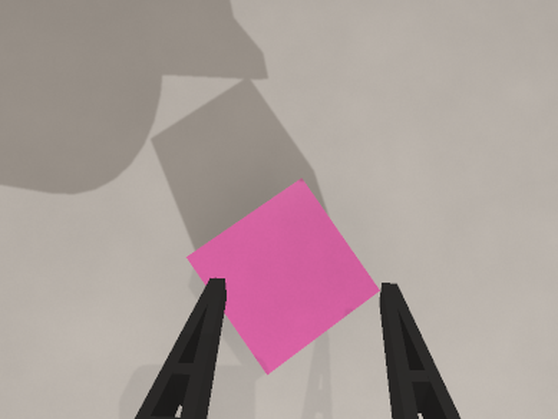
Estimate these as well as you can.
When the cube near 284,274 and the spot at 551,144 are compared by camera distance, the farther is the spot at 551,144.
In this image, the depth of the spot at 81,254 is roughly 8.5 inches.
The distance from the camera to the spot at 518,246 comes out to 9.1 inches.
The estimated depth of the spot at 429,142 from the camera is 9.1 inches.
